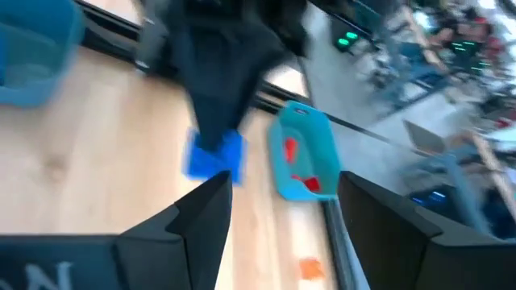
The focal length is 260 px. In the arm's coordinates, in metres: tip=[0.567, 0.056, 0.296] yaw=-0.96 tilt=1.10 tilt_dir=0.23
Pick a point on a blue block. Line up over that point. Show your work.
Blue block: at (206, 163)
Going straight down, the gripper lands at: (118, 276)
Gap right in the picture ~ -0.012 m, after correcting for the viewing angle (in raw pixels, the point is right of the landing spot)
Gap up in the picture ~ 0.034 m
Picture right, in the arm's axes = (cos(yaw), sin(yaw)) = (cos(-0.96), sin(-0.96)) = (0.574, -0.819)
Picture up, in the arm's axes = (-sin(yaw), cos(yaw)) = (0.819, 0.574)
Move = gap right * picture right + gap up * picture up = -0.012 * (0.574, -0.819) + 0.034 * (0.819, 0.574) = (0.021, 0.029) m
Goal = tip + move = (0.567, 0.056) + (0.021, 0.029) = (0.588, 0.085) m
Distance to move = sqrt(0.021**2 + 0.029**2) = 0.036 m
Lined up before moving (within 0.02 m)? 0.036 >= 0.02, so no
